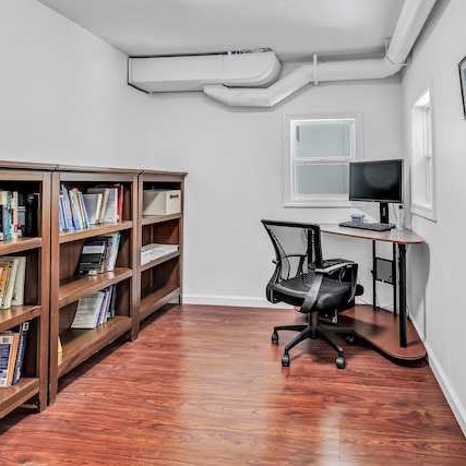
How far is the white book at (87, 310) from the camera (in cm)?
321.7
